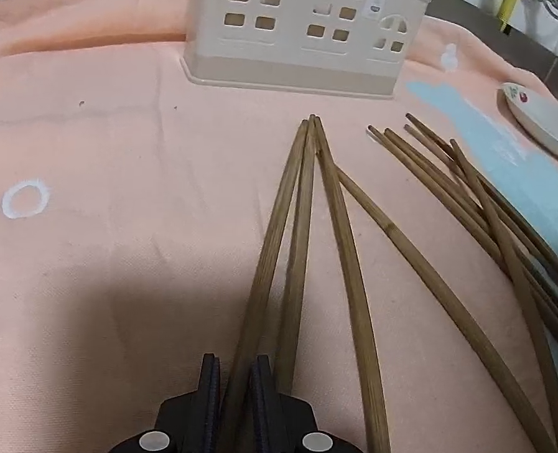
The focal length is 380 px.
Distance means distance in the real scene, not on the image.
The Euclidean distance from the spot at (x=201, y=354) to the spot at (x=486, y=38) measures 58 centimeters.
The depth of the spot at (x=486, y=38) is 46 centimeters.
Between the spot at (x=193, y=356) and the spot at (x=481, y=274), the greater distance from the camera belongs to the spot at (x=481, y=274).
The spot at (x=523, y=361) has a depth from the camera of 16 centimeters.
